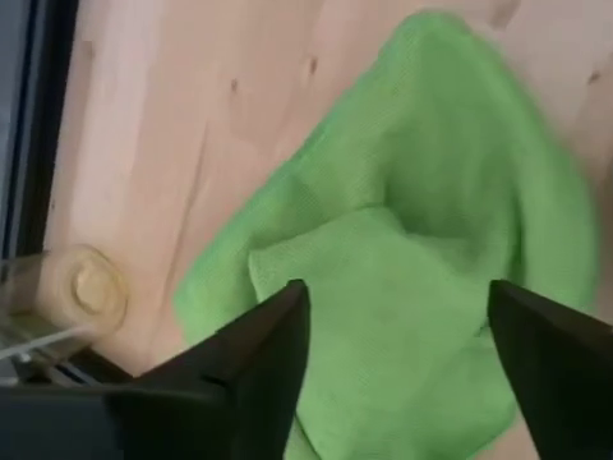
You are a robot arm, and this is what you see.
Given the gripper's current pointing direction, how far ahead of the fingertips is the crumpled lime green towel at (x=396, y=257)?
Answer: About 0.081m.
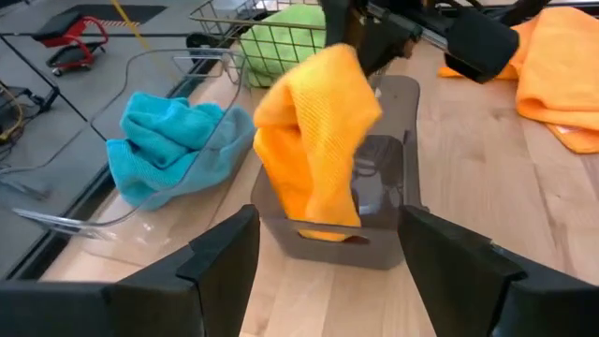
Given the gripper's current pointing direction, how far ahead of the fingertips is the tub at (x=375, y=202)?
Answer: About 0.198m.
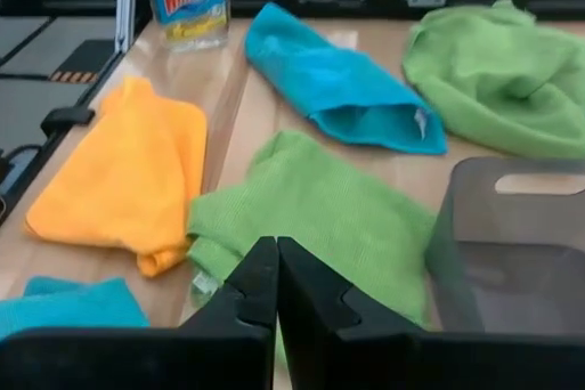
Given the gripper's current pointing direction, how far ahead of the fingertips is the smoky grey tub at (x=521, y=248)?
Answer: About 0.147m.
